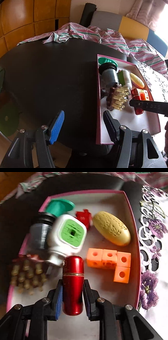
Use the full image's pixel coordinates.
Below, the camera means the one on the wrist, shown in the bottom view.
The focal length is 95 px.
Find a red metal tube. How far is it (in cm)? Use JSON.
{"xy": [72, 284], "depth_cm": 10.1}
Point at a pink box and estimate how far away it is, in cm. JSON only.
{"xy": [135, 235], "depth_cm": 11.0}
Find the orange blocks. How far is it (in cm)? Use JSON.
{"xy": [108, 263], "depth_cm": 11.6}
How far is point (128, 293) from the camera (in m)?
0.105
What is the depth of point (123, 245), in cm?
12.1
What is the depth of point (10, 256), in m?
0.222
